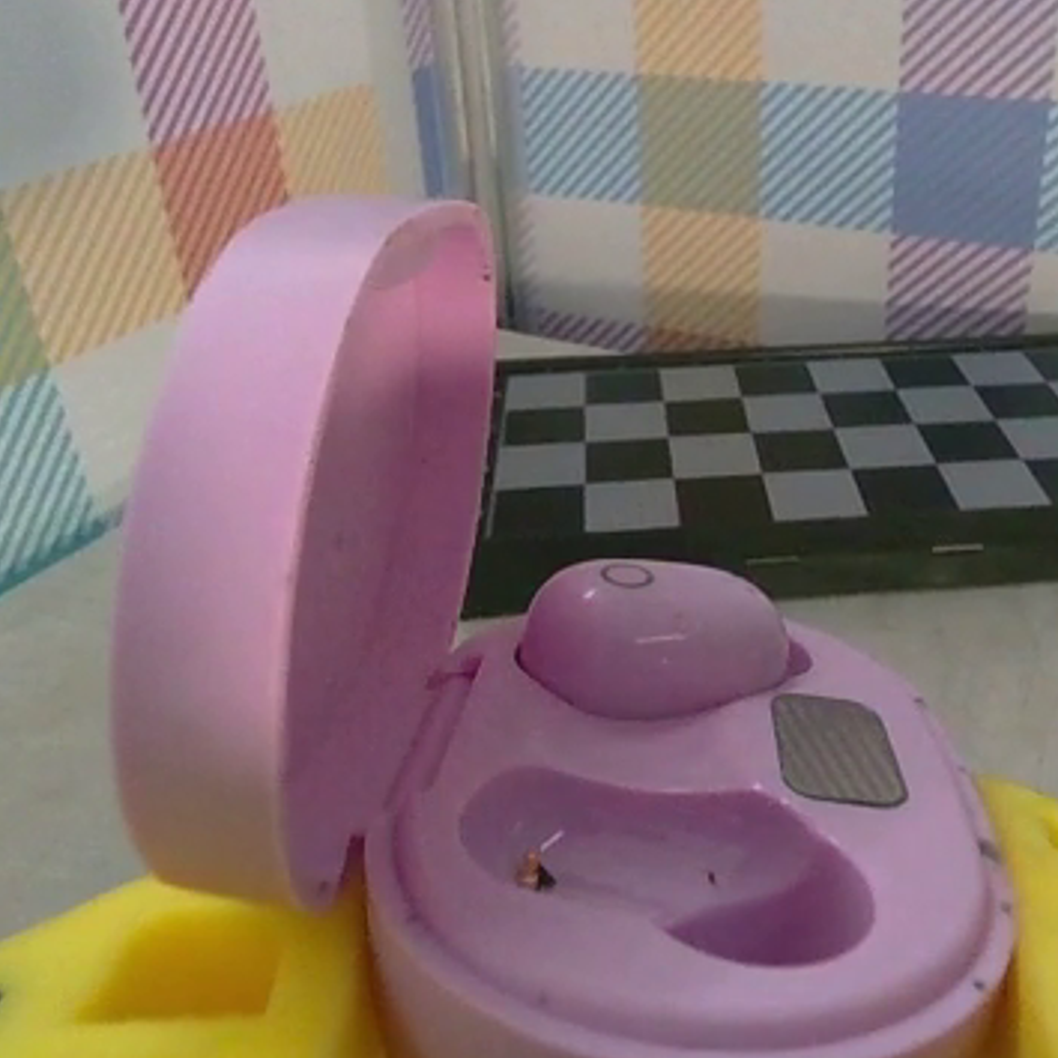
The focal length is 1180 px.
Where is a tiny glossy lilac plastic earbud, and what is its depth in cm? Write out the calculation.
Position in the image: (626, 638)
Opposite edges: (521, 641), (787, 641)
Size in pixels = 787 - 521 = 266 px
Actual size ≈ 2.0 cm
Distance = focal length × actual size / size in pixels = 1180 × 2.0 / 266 = 8.9 cm
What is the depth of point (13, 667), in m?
0.48
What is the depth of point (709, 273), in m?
0.80
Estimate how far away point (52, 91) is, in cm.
54.2
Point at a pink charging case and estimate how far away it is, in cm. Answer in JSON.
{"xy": [700, 901], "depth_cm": 6.8}
